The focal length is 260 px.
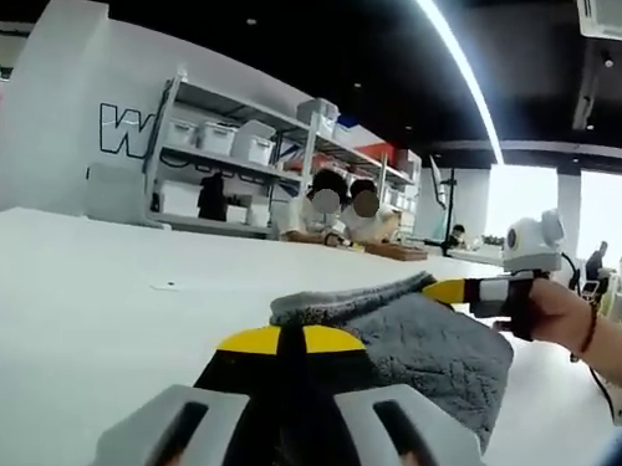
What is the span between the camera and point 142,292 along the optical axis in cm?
18.4

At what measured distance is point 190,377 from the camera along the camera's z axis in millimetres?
119

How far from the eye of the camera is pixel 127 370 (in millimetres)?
105

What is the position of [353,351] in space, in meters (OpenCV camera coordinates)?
(0.017, 0.046, 0.094)

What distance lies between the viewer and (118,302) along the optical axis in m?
0.16

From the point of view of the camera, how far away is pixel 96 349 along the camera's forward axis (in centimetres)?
10.8

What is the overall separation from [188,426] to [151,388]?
7.8 centimetres

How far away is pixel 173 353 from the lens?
132 millimetres

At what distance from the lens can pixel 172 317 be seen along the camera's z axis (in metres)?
0.17

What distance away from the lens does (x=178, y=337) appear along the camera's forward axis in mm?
148

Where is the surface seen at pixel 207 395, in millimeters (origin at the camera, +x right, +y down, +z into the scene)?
(-27, 47, 60)

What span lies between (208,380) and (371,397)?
0.159ft

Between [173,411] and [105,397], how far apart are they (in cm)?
8.0

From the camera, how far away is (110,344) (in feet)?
0.38

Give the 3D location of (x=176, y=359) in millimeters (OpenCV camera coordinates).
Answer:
(-77, 77, 128)
